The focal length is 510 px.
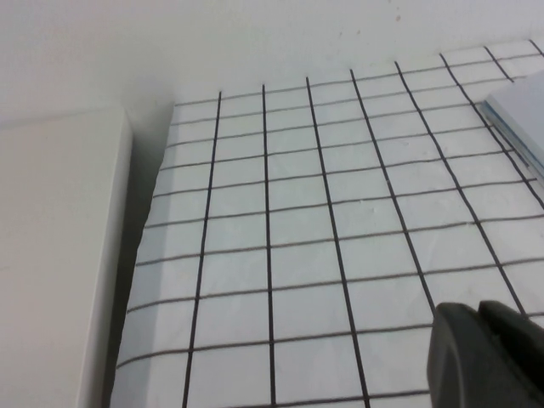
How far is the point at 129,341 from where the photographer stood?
34.3cm

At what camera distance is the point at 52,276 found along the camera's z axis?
403 mm

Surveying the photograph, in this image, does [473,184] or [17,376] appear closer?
[17,376]

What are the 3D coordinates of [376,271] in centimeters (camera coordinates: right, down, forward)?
(7.4, 4.2, 35.5)

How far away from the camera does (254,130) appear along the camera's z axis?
1.728ft

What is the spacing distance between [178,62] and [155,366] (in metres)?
0.36

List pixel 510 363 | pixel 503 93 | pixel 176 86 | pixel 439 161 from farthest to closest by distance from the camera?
pixel 176 86 > pixel 503 93 > pixel 439 161 > pixel 510 363

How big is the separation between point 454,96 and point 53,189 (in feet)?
1.32

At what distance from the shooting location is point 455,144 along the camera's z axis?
0.46 meters

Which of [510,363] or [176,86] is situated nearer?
[510,363]

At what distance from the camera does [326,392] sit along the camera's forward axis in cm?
29.2

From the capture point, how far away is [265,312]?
13.50 inches

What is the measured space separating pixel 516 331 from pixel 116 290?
0.38 metres

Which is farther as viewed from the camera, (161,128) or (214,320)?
(161,128)

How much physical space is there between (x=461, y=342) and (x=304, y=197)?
34.2 centimetres

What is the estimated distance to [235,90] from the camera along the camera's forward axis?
0.60 meters

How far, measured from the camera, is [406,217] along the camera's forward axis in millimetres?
393

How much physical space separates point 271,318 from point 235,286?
0.04 meters

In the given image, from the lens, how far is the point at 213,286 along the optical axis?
369 mm

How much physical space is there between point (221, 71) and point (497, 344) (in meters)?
0.54

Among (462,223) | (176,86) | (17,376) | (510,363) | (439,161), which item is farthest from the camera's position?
(176,86)

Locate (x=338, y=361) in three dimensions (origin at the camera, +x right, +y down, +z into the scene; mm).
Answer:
(41, 90, 306)

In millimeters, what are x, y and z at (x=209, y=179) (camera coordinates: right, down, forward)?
(-55, -29, 473)
